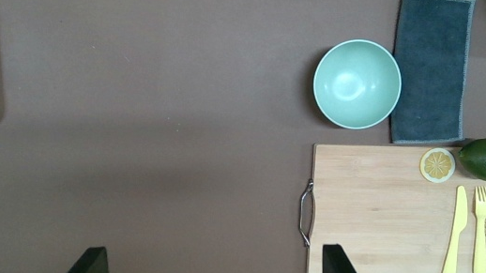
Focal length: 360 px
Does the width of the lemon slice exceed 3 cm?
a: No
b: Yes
b
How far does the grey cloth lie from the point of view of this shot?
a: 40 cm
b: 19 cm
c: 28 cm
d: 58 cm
d
